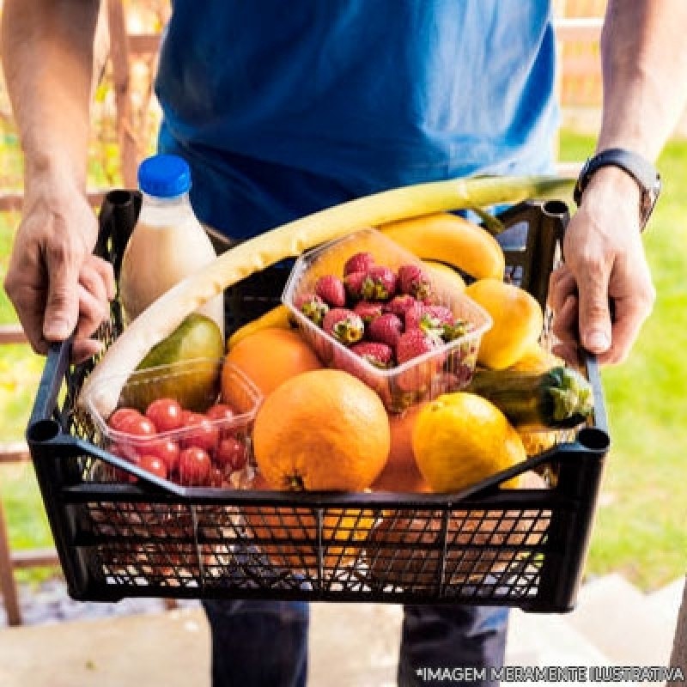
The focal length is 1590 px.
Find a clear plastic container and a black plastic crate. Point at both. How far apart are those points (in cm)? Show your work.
Clear plastic container: at (410, 372), depth ≈ 114.1 cm
Black plastic crate: at (315, 525), depth ≈ 107.9 cm
Offset in the image plane ≈ 12.3 cm
Depth offset = 114.1 − 107.9 = 6.2 cm
Straight-line distance = √(offset in the image plane² + depth offset²) = √(12.3² + 6.2²) = 13.8 cm
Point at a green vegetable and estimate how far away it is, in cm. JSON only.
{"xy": [537, 396], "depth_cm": 111.2}
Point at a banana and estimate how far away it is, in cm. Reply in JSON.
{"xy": [450, 243], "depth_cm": 128.6}
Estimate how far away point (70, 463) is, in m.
1.062
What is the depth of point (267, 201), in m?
1.398
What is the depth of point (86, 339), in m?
1.184
